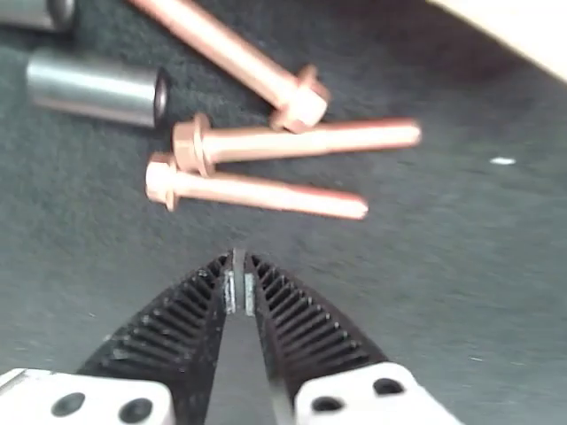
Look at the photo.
camera distance: the surface at x=17, y=168 less than the spare sleeve at x=92, y=87?
(A) Yes (B) No
Answer: B
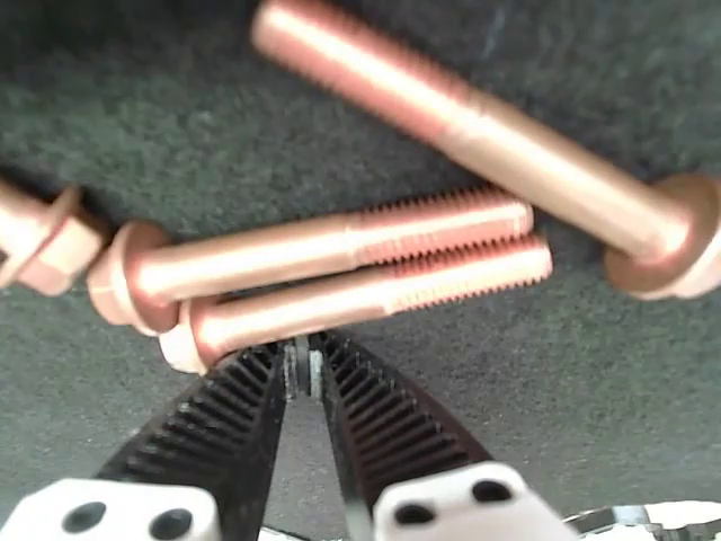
camera distance: the surface at x=459, y=486 less than the table at x=586, y=372?
(A) No (B) Yes
Answer: B
